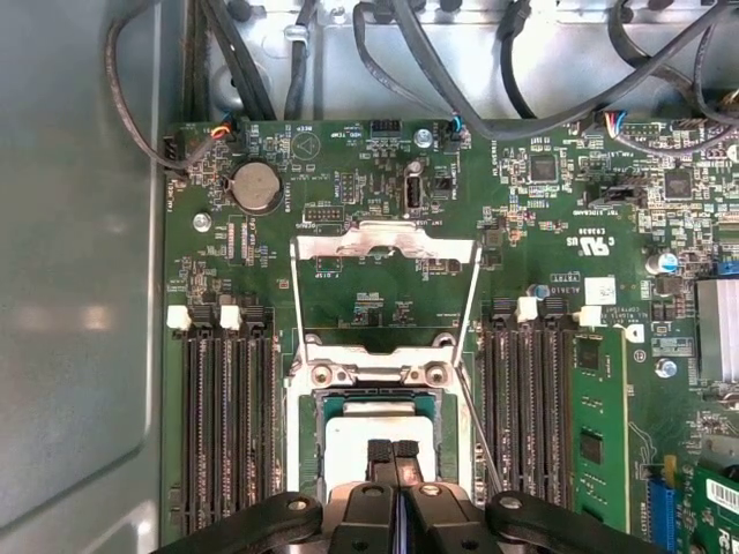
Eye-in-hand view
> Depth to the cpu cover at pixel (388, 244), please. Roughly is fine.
Around 18 centimeters.
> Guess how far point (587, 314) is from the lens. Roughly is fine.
Roughly 17 centimeters from the viewpoint.
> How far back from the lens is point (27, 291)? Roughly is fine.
Approximately 12 centimeters.
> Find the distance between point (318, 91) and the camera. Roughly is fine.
Close to 21 centimeters.
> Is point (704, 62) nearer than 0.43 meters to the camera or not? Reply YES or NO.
YES.
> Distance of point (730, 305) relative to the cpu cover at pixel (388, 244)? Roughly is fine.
About 14 centimeters.
